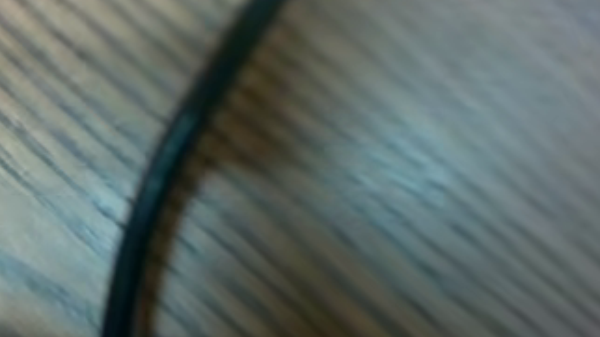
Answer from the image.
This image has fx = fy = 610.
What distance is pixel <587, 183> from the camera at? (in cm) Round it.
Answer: about 11 cm
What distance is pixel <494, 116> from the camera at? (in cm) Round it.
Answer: about 11 cm
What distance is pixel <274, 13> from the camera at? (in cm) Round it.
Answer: about 10 cm
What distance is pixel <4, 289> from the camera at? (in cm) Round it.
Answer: about 10 cm
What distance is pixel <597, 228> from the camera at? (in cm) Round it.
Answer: about 11 cm
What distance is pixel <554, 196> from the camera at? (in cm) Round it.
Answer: about 11 cm
